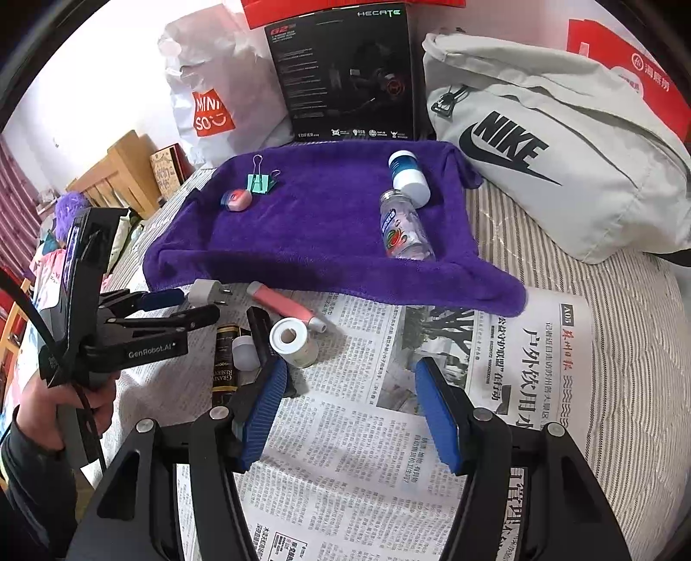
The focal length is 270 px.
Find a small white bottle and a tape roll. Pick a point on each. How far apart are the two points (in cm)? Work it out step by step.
Small white bottle: at (245, 352), depth: about 19.0 cm
Tape roll: at (294, 341), depth: about 17.9 cm
Offset in the image plane: about 4.4 cm
Depth offset = 19.0 - 17.9 = 1.1 cm
Straight-line distance = sqrt(offset in the image plane^2 + depth offset^2) = sqrt(4.4^2 + 1.1^2) = 4.5 cm
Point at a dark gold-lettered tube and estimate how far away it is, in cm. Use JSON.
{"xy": [226, 367], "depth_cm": 19.3}
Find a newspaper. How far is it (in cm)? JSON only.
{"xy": [367, 432], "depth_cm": 16.4}
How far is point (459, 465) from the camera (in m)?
0.06
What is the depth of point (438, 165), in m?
0.28
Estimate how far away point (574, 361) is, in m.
0.15
